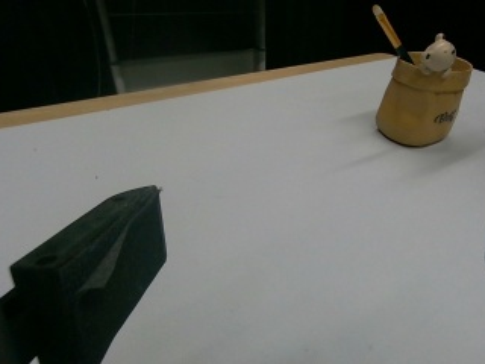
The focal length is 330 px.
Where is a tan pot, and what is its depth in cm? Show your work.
Location: (419, 109)
Endpoints: (389, 85), (457, 111)
Size in the image = √((457 - 389)² + (111 - 85)²) = 73 px
Physical size ≈ 7.2 cm
Depth = focal length × physical size / size in the image = 330 × 7.2 / 73 = 32.5 cm
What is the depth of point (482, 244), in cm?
23.1
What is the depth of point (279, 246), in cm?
21.8
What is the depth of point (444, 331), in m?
0.176
